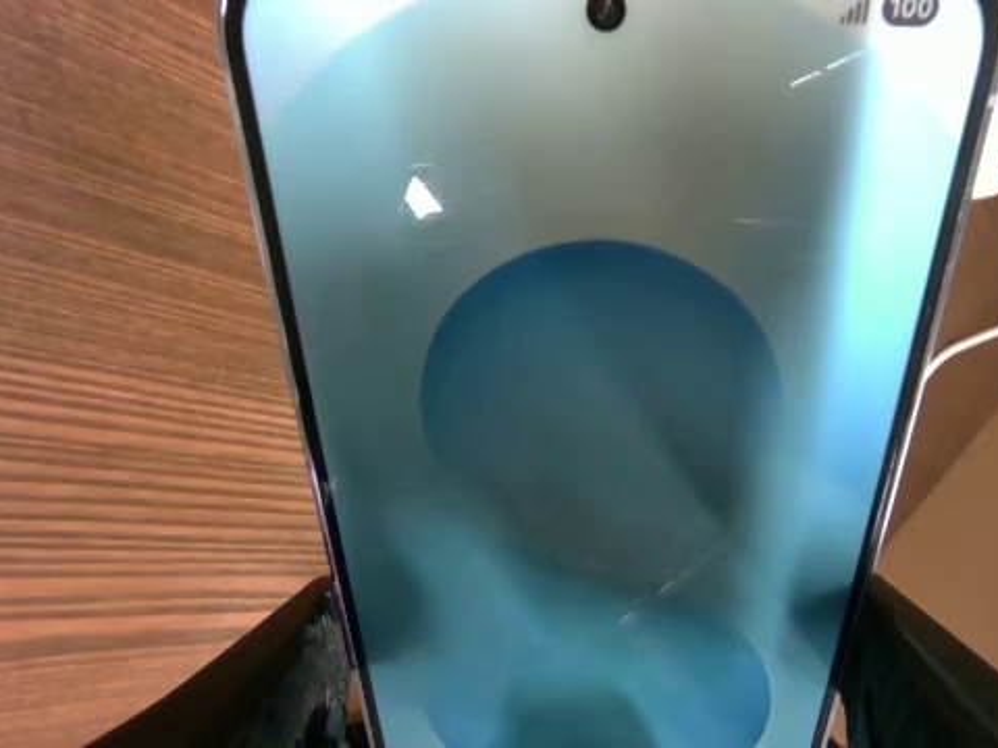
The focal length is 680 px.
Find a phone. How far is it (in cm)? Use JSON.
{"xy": [610, 204], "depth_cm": 6.8}
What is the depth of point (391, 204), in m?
0.07
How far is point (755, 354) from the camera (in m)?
0.07
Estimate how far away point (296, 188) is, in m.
0.07
